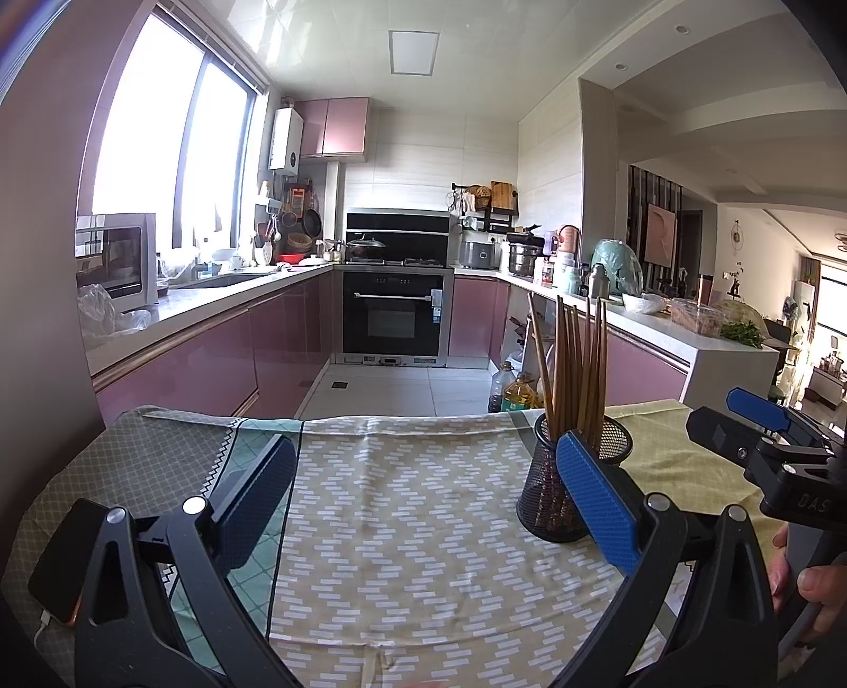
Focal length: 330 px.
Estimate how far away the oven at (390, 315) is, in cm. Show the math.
Physical size ≈ 81.4 cm
Edges: (342, 313), (449, 318)
Apparent size = √((449 − 342)² + (318 − 313)²) = 107 px
Depth = focal length × physical size / apparent size = 330 × 81.4 / 107 = 251.0 cm
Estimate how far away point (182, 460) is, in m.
0.273
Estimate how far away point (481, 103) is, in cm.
221.1
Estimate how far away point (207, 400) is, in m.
0.735
